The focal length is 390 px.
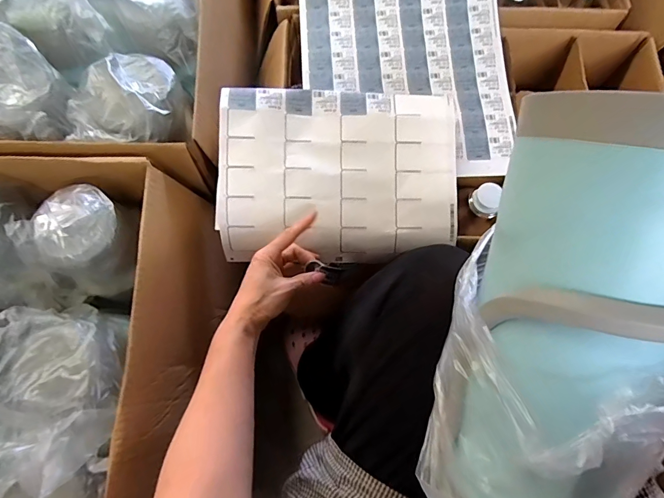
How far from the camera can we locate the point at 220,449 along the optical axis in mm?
352

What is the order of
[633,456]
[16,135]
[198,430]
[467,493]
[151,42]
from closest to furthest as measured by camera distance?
[633,456] < [467,493] < [198,430] < [16,135] < [151,42]

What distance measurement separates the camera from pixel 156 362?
0.442m

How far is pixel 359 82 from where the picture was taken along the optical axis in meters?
0.577

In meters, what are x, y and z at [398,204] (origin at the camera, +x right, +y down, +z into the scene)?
(0.089, -0.059, 0.514)

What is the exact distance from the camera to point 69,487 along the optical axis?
1.270 ft

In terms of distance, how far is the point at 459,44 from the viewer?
0.594m

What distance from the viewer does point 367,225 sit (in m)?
0.510

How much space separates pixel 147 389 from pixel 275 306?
0.159 meters

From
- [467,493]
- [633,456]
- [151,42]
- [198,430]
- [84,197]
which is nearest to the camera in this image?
[633,456]

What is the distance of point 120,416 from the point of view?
39.2cm

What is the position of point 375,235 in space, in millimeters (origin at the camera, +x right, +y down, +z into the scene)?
(58, -18, 510)

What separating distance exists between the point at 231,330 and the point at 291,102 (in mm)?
305

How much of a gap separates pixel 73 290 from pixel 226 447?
12.74 inches

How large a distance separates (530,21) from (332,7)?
1.077 feet

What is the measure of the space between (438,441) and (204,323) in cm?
33.6

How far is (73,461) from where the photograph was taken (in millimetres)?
367

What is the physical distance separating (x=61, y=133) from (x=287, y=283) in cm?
36.9

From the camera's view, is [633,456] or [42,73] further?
[42,73]

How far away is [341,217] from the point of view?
0.507 metres

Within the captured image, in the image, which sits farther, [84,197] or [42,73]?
[42,73]

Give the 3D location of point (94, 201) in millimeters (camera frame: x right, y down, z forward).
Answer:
(-262, -52, 448)

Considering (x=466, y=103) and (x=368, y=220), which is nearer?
(x=368, y=220)
